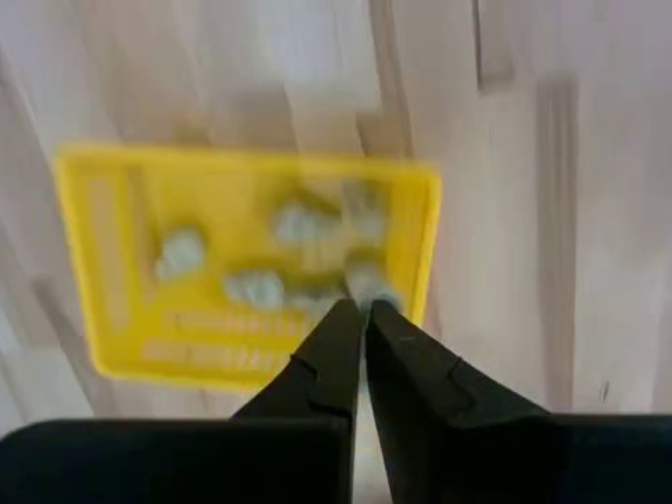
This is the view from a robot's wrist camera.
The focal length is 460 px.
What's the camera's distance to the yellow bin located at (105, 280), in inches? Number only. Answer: 8.2
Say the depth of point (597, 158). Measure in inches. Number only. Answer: 8.5
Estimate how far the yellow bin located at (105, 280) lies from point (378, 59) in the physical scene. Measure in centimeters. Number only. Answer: 16.1
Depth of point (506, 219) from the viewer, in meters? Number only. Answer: 0.231
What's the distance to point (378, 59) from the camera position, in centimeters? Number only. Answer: 20.5
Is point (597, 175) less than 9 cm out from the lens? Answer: no
